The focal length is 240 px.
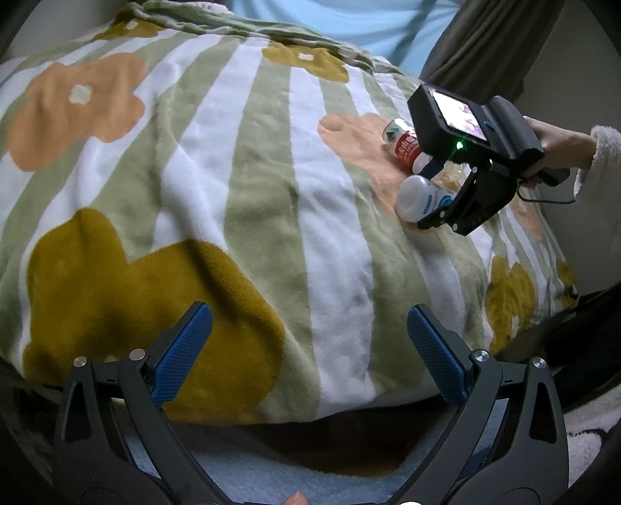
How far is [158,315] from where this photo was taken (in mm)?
129

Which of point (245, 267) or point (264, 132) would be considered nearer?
point (245, 267)

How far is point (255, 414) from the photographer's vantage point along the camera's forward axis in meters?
0.144

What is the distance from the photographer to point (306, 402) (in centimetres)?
15.7

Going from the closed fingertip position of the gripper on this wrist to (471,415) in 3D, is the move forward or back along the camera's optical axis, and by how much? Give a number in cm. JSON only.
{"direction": "back", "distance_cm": 9.1}

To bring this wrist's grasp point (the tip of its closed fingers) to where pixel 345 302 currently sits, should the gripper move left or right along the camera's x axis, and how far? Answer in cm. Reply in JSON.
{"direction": "right", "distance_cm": 3.1}

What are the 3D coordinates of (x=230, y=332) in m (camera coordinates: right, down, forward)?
(-0.054, 0.061, 0.149)

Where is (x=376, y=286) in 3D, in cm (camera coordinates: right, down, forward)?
(6.3, 4.1, 21.8)

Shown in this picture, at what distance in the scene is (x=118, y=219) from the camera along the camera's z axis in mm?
143

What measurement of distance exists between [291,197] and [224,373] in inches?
6.58

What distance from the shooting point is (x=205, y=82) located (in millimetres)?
302

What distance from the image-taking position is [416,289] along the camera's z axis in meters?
0.232

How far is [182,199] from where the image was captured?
6.60 inches

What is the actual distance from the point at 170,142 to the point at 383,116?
42.2 cm

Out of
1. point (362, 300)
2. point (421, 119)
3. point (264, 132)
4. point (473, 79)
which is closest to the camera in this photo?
point (421, 119)

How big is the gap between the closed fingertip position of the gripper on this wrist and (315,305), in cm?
6.1

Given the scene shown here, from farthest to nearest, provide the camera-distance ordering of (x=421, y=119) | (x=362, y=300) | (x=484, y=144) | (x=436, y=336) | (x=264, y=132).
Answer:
(x=264, y=132) > (x=362, y=300) > (x=421, y=119) > (x=484, y=144) > (x=436, y=336)

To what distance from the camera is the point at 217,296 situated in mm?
153

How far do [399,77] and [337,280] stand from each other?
733mm

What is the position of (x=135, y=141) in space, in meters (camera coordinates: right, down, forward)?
(-0.195, -0.113, 0.198)

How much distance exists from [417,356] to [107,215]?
316 millimetres

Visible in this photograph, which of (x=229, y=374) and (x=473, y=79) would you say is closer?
(x=229, y=374)

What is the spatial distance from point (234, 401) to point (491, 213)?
10.50 inches

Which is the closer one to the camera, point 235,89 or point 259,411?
point 259,411

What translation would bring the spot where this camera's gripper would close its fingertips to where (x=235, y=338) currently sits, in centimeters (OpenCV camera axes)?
(-5.0, 3.1, 1.8)

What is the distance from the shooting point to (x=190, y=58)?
313 millimetres

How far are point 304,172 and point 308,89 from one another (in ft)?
0.843
